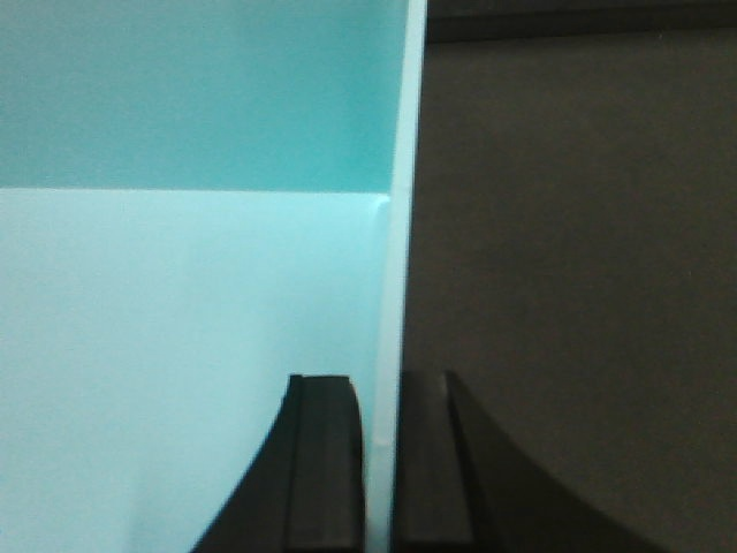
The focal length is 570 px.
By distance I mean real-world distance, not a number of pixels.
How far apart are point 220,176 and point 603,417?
1.231ft

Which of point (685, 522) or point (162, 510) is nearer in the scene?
point (162, 510)

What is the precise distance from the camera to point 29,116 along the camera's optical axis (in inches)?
9.38

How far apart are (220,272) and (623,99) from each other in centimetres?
68.5

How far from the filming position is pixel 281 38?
20.2 centimetres

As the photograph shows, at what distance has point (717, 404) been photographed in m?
0.466

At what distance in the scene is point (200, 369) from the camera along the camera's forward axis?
0.220 m

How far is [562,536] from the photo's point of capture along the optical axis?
0.067 m

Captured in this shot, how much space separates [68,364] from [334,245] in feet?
0.359

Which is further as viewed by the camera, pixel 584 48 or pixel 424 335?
pixel 584 48

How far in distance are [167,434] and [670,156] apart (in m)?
0.647

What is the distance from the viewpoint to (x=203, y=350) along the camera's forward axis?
0.220m

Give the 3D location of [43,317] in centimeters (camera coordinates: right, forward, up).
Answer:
(-12.3, 21.6, -2.2)

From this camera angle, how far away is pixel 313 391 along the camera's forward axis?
105 mm

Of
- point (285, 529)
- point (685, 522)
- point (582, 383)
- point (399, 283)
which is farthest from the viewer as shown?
point (582, 383)

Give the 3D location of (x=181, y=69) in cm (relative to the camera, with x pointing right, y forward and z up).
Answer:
(-7.1, 21.7, 7.1)

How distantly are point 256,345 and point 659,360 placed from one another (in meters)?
0.406

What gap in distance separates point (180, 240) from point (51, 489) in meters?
0.104

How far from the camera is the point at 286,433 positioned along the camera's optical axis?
0.307ft

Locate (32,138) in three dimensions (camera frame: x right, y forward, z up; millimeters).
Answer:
(-144, 245, 51)

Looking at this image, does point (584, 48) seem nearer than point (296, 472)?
No

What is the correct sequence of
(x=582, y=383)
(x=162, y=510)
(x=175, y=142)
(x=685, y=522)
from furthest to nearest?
(x=582, y=383) > (x=685, y=522) > (x=175, y=142) > (x=162, y=510)

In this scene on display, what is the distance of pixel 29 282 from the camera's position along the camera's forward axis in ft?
0.729
